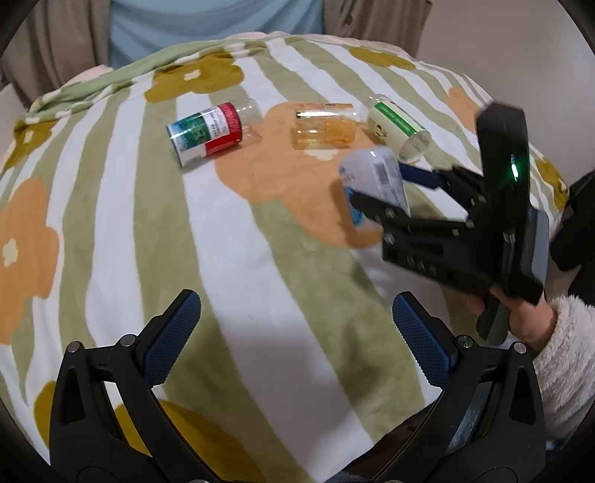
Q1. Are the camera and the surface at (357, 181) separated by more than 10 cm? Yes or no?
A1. yes

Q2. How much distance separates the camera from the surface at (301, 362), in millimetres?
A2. ~158 mm

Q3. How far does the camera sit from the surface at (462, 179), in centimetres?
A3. ~17.8 cm

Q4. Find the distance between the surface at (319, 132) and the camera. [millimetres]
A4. ~277 mm

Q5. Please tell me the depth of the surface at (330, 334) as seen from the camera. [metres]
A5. ~0.171 m

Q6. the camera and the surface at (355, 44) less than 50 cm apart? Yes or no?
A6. no

